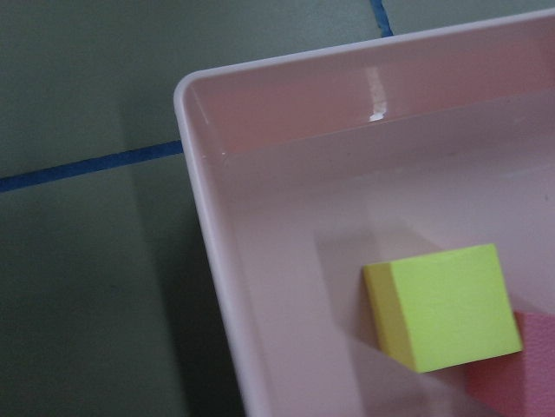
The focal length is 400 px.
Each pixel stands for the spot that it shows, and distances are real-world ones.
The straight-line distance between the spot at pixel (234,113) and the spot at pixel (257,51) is 100 millimetres.
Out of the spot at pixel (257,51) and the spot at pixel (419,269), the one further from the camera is the spot at pixel (257,51).
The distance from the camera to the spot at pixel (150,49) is 312 millimetres.
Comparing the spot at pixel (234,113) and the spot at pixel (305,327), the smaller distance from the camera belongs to the spot at pixel (234,113).
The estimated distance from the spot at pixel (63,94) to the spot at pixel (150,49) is 73 millimetres.
